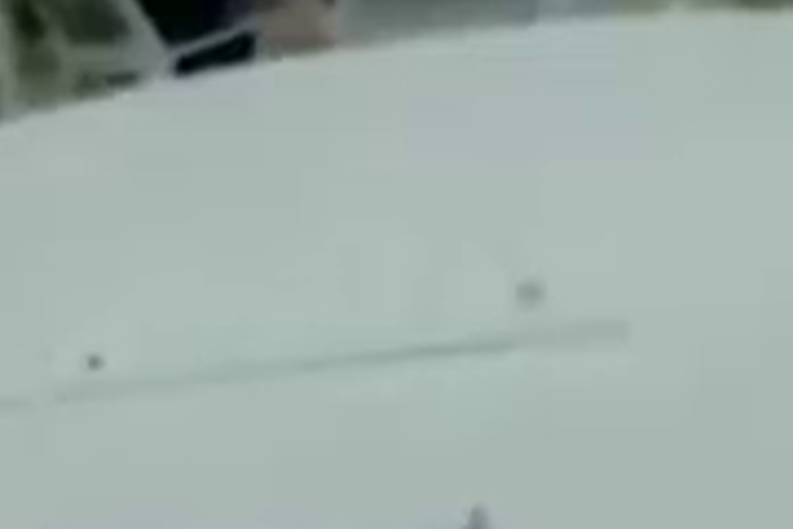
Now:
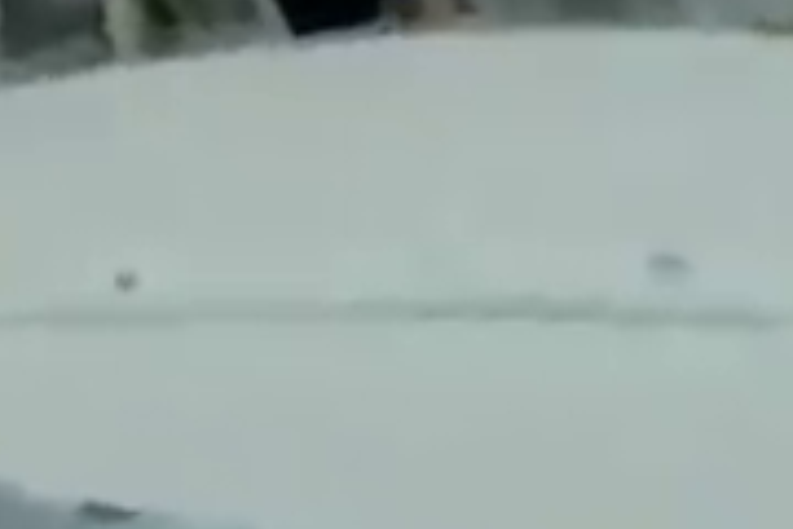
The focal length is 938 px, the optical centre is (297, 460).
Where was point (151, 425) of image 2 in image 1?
[147, 484]
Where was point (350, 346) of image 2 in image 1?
[289, 397]
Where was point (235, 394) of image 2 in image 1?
[207, 450]
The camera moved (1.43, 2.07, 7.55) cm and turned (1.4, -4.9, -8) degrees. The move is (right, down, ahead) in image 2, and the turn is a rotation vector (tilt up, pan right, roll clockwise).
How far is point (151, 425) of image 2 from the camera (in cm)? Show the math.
In image 1: (147, 484)
Lens distortion: small
With the camera's turn undone = (147, 484) rotated by (-1.4, 4.9, 8) degrees = (225, 491)
Disparity in x = 225 - 151 = 74 px
Pixels from centre = 225 - 297 = -72 px
Depth = (focal length × move right - pixels from centre × move ahead) / disparity = (938 × 1.43 - (-72) × 7.55) / 74 = (1341.34 - (-543.6)) / 74 = 1884.94 / 74 = 25.5 cm
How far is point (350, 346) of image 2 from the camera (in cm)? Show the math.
In image 1: (289, 397)
Lens distortion: small
With the camera's turn undone = (289, 397) rotated by (-1.4, 4.9, 8) degrees = (376, 425)
Disparity in y = 425 - 346 = 79 px
Pixels from centre = 425 - 460 = -35 px
Depth = (focal length × move down - pixels from centre × move ahead) / disparity = (938 × 2.07 - (-35) × 7.55) / 79 = (1941.66 - (-264.25)) / 79 = 2205.91 / 79 = 27.9 cm
